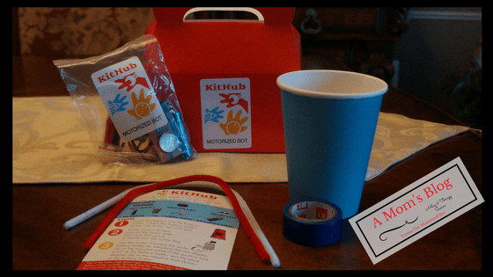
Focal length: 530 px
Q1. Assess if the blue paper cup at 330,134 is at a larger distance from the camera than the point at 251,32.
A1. no

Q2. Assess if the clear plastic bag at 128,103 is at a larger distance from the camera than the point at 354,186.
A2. yes

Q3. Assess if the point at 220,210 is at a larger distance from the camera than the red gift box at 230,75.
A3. no

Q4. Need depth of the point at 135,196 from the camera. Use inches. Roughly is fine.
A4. 17 in

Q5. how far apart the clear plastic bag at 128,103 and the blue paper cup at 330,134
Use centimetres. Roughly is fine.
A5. 21 cm

